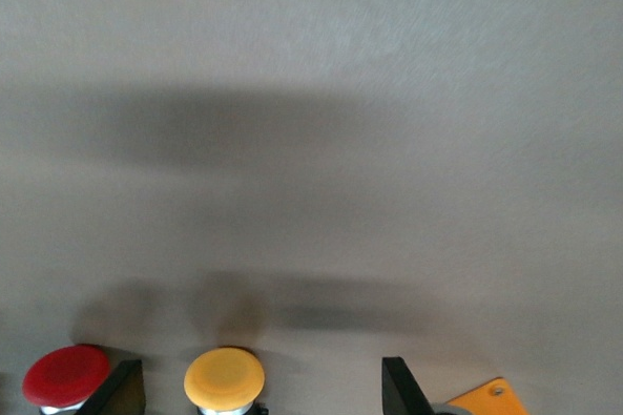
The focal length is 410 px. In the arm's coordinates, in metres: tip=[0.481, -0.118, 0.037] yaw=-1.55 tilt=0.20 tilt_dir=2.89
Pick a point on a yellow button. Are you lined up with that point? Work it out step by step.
Yellow button: at (225, 377)
Where the gripper would land: (271, 308)
Error right in the picture: about -0.022 m
Error up in the picture: about -0.028 m
Picture right, in the arm's axes = (cos(yaw), sin(yaw)) = (cos(-1.55), sin(-1.55)) = (0.021, -1.000)
Picture up, in the arm's axes = (-sin(yaw), cos(yaw)) = (1.000, 0.021)
Move = error right * picture right + error up * picture up = -0.022 * (0.021, -1.000) + (-0.028) * (1.000, 0.021) = (-0.028, 0.021) m
Goal = tip + move = (0.481, -0.118) + (-0.028, 0.021) = (0.453, -0.097) m
Distance to move = sqrt((-0.028)^2 + 0.021^2) = 0.035 m
Lined up (within 0.02 m)? 0.035 >= 0.02, so no
